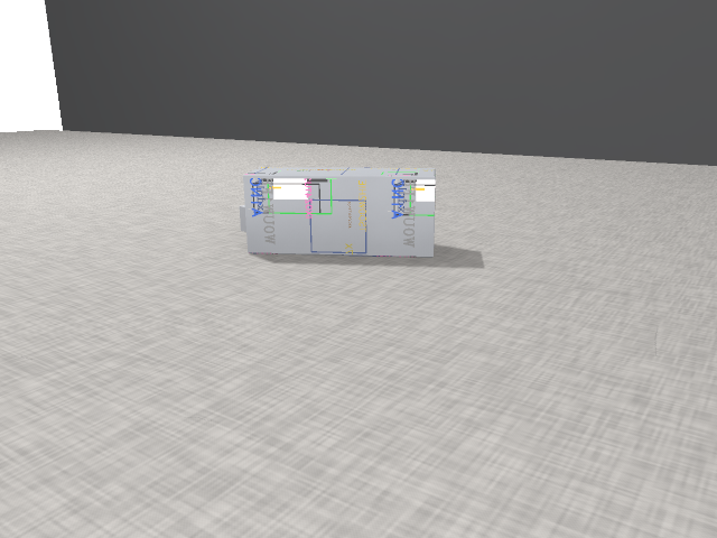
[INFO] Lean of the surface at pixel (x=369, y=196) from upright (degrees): 0 degrees
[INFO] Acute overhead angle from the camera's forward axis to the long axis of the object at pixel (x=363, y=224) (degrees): 82 degrees
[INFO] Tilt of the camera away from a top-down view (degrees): 74 degrees
